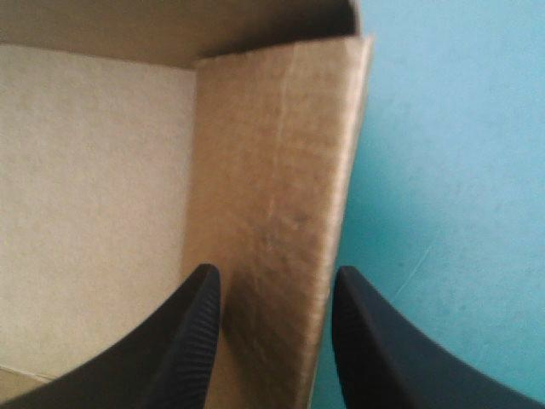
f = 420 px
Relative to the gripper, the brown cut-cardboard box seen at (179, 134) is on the left.
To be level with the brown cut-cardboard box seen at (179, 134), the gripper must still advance 9 cm.
